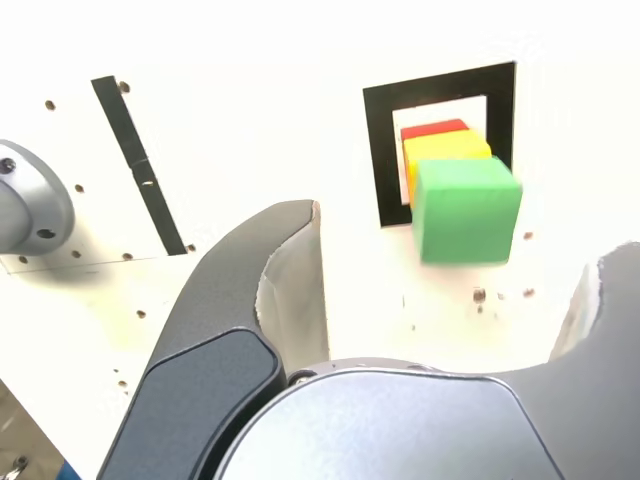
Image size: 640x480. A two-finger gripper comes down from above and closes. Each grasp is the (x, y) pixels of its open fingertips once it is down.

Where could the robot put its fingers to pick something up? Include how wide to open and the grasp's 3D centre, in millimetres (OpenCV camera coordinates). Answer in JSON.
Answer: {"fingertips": [[392, 238], [529, 160]], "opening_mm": 74, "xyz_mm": [69, -19, 192]}

